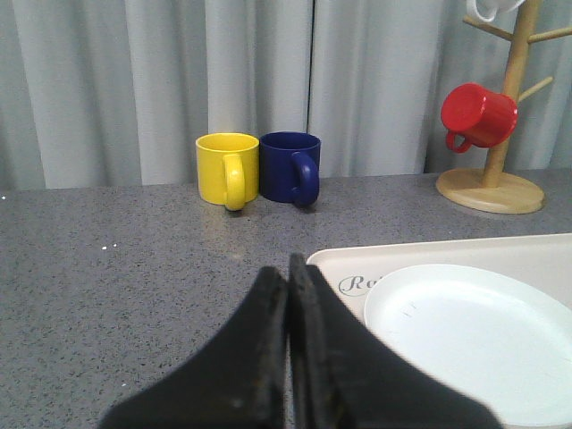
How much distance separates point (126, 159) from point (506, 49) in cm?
61.1

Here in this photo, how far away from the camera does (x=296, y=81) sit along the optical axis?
2.091ft

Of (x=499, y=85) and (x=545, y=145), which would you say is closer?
(x=499, y=85)

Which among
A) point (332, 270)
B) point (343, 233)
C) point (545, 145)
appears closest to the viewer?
point (332, 270)

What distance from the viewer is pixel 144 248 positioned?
1.663ft

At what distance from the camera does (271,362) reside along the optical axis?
0.07 m

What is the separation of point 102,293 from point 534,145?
706 mm

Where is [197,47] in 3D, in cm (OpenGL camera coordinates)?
(-13.0, 21.4, -64.3)

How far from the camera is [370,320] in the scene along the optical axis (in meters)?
0.38

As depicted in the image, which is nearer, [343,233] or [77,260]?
[77,260]

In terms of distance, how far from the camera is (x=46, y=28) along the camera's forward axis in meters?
0.58

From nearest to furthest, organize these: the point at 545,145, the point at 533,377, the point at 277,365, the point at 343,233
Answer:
1. the point at 277,365
2. the point at 533,377
3. the point at 343,233
4. the point at 545,145

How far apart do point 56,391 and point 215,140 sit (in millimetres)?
401

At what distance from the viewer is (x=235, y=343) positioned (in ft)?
0.26

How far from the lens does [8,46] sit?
60.7cm

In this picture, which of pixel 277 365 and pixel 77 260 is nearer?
pixel 277 365

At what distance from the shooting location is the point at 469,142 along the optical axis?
59.2 centimetres

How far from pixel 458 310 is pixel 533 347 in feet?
0.21

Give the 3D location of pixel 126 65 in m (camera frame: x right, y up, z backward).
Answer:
(-0.233, 0.188, -0.642)

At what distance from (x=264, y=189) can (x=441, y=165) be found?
32.2 centimetres

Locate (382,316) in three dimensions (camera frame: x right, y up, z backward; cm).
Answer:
(8.6, -11.0, -39.6)

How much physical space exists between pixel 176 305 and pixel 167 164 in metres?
0.32

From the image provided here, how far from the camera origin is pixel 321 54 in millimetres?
620
